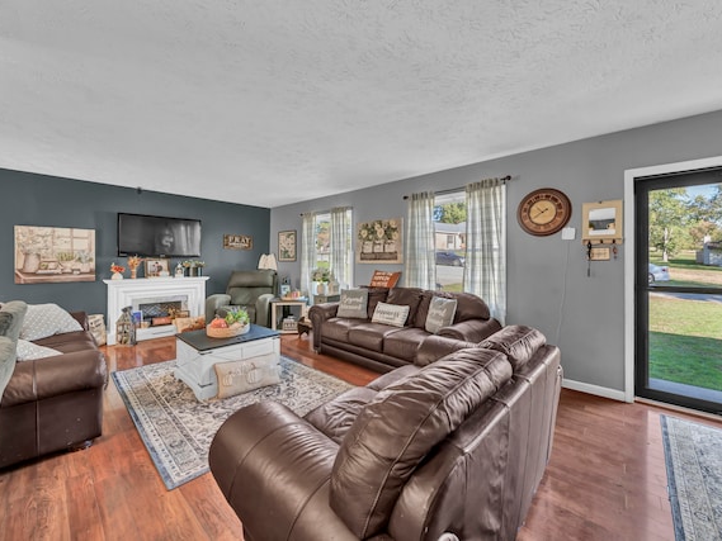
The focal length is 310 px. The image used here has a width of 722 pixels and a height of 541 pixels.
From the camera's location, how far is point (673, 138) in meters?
2.45

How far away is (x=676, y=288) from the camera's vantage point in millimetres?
2571

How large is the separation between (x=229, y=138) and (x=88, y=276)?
3.45 metres

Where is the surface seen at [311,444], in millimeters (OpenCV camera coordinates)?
(-169, 612, 1109)

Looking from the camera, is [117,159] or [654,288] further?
[117,159]

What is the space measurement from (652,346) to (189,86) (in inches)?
170

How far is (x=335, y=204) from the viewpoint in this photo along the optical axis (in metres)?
5.46

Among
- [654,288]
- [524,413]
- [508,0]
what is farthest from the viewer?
[654,288]

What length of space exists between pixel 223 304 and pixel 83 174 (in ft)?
8.33

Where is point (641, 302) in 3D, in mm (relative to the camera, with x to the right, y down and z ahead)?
(2584, 290, 2714)

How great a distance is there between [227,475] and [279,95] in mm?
2281

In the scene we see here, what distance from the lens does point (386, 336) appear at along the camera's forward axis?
332 cm

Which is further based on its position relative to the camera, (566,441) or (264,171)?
(264,171)

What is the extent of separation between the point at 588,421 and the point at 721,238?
6.18 feet

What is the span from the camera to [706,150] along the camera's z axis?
232 centimetres

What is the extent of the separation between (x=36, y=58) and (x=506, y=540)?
3369mm

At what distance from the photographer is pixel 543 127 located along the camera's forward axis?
8.68 feet

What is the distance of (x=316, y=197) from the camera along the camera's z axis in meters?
5.76

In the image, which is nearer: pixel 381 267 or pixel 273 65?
pixel 273 65

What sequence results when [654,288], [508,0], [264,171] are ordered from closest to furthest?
1. [508,0]
2. [654,288]
3. [264,171]

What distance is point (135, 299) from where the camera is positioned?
16.4ft

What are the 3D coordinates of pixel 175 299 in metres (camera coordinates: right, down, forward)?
(-3.07, 0.49, 5.39)

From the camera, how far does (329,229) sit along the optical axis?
222 inches
